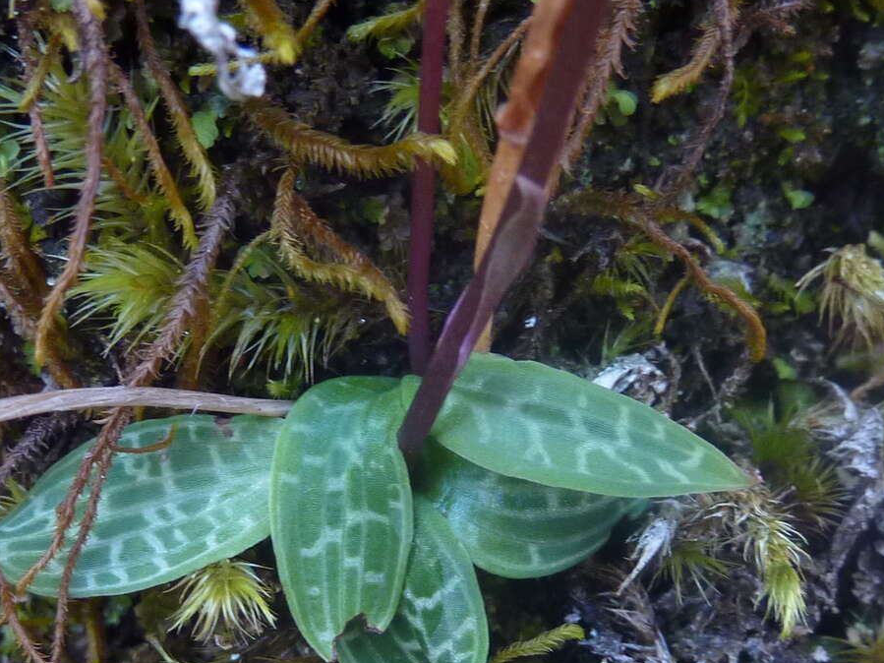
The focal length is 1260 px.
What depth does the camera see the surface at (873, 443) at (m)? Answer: 0.147
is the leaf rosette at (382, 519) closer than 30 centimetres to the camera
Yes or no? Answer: yes
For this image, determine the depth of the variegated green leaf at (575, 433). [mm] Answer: 136
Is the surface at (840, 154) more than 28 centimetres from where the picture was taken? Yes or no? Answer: no
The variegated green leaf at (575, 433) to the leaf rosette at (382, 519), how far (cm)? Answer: 2.3
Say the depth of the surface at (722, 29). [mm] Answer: 135
